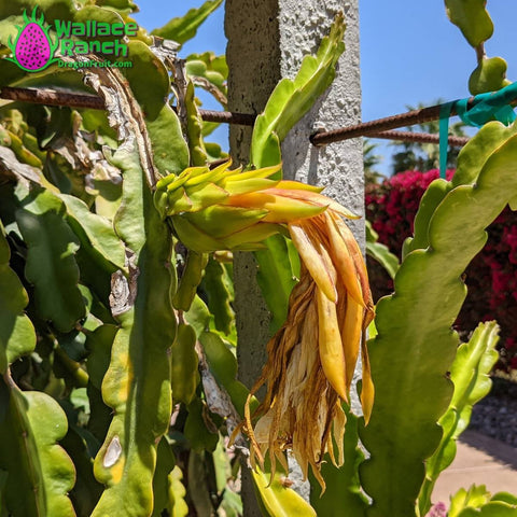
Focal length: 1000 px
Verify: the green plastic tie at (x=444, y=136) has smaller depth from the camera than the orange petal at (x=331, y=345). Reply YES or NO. NO
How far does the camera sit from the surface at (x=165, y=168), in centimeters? 111.1
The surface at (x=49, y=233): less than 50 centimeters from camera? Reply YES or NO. NO
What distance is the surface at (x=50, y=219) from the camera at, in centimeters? 125.4
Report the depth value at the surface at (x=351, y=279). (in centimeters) 92.0
